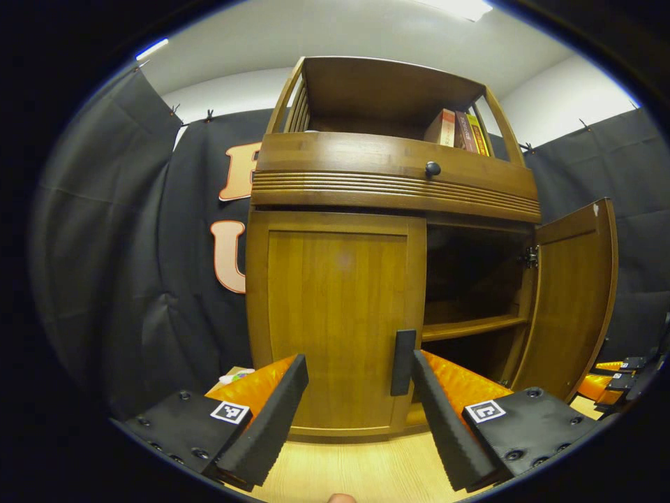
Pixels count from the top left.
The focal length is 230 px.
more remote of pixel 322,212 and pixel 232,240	pixel 232,240
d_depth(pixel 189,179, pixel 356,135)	46.4 centimeters
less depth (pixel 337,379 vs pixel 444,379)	pixel 444,379
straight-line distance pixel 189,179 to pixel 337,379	101.1 centimeters
